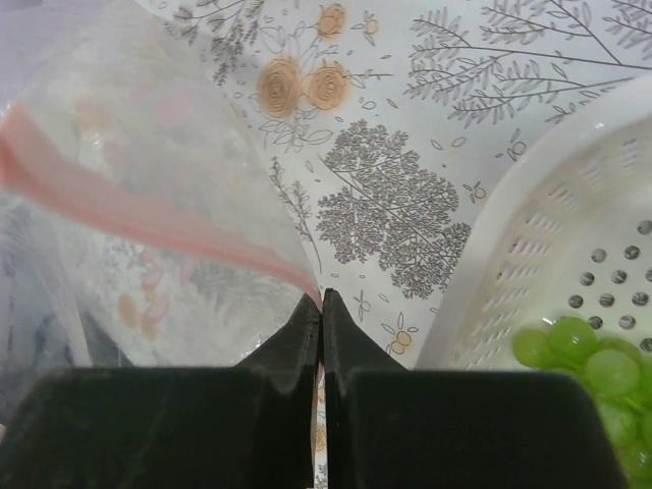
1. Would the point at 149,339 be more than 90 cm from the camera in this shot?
no
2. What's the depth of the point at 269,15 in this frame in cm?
27.2
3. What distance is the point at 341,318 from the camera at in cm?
11.3
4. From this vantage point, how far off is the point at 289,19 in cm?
26.3
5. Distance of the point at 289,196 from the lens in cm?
28.3
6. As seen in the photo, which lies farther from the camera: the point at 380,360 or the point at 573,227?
point at 573,227
